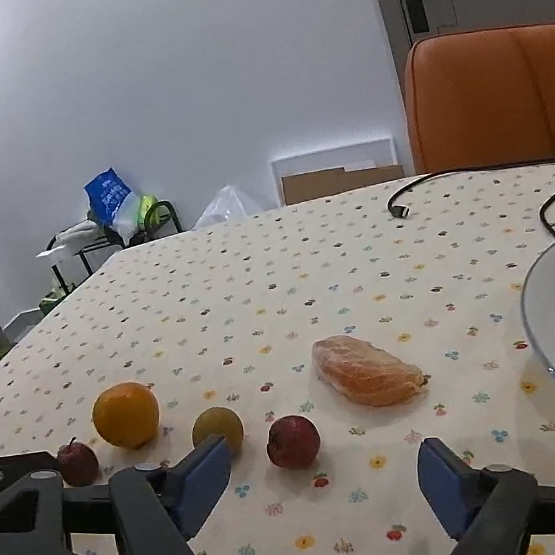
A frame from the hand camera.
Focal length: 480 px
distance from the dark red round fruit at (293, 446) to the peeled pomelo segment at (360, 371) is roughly 4.9 centimetres
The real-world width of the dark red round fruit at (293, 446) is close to 2.2 centimetres.
